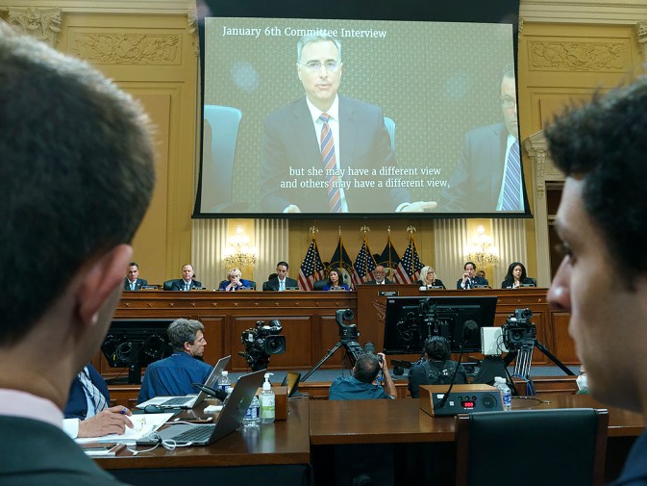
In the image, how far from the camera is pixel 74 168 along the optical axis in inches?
23.6

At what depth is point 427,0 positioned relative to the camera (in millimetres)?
11979

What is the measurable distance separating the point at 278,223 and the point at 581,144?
11.6 meters

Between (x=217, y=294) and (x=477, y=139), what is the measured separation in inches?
236

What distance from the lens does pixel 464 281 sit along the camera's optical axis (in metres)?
10.1

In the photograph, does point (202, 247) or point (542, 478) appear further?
point (202, 247)

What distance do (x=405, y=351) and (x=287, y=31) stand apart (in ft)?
26.4

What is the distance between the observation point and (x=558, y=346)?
9016mm

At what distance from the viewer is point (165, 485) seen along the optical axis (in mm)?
2256

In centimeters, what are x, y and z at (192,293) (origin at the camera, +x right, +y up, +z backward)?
(-191, -73, -900)

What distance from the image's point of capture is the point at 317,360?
9.23m

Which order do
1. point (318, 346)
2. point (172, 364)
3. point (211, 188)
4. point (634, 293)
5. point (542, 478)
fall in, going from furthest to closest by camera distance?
point (211, 188), point (318, 346), point (172, 364), point (542, 478), point (634, 293)

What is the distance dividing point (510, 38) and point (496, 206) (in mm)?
3346

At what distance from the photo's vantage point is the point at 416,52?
38.5ft

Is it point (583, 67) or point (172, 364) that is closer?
point (172, 364)

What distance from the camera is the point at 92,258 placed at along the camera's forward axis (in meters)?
0.63

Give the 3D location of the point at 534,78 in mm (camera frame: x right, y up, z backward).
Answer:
(4499, 3513, -12795)

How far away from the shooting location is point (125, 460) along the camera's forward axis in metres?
2.27

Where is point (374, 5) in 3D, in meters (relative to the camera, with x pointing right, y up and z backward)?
(1.01, 4.68, -11.95)

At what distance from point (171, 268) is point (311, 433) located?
9918mm

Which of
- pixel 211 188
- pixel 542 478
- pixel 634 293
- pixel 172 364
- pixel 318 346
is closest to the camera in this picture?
pixel 634 293

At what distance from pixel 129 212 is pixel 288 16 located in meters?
11.8

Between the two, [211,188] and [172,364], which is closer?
[172,364]
